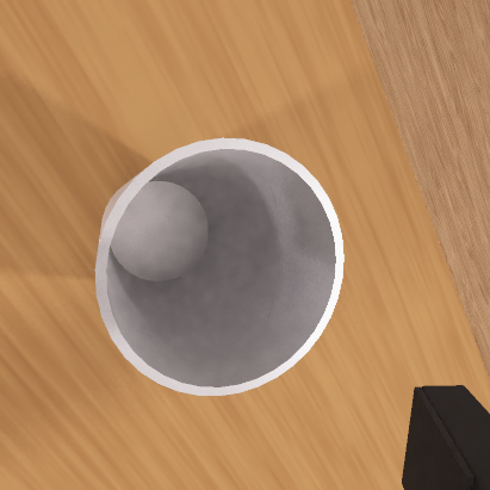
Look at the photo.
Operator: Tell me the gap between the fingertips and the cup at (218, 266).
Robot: Distance is 146 mm.
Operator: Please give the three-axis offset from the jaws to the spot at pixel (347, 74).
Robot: 67 mm to the right, 70 mm up and 213 mm forward in the hand's frame.
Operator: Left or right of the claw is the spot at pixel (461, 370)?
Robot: Confirmed: right.
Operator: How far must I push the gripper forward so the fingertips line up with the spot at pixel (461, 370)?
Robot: Roughly 223 mm ahead of the tips.
